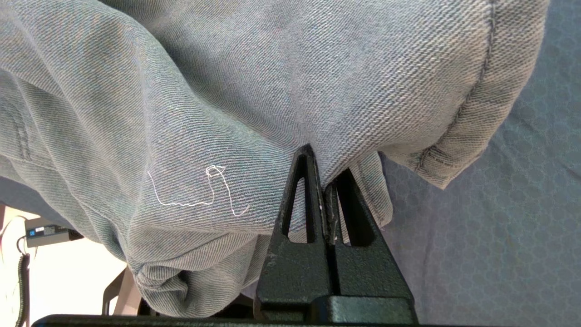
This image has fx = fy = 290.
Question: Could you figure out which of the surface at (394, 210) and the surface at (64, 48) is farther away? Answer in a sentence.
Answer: Of the pair the surface at (394, 210) and the surface at (64, 48), the one farther out is the surface at (394, 210).

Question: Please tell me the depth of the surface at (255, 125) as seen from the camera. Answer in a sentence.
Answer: The distance between the lens and the surface at (255, 125) is 146 millimetres.

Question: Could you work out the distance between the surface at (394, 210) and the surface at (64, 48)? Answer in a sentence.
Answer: The surface at (394, 210) and the surface at (64, 48) sit about 193 millimetres from each other.

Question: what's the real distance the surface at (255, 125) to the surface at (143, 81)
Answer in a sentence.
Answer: Going straight from the surface at (255, 125) to the surface at (143, 81) covers 58 millimetres.

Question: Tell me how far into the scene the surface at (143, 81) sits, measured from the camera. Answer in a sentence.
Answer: Relative to the camera, the surface at (143, 81) sits at a depth of 140 millimetres.

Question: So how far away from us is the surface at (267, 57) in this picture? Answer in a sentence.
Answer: Seen from the camera, the surface at (267, 57) lies at a depth of 143 millimetres.

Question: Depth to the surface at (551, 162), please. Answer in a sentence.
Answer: From the lens, the surface at (551, 162) is about 151 millimetres away.

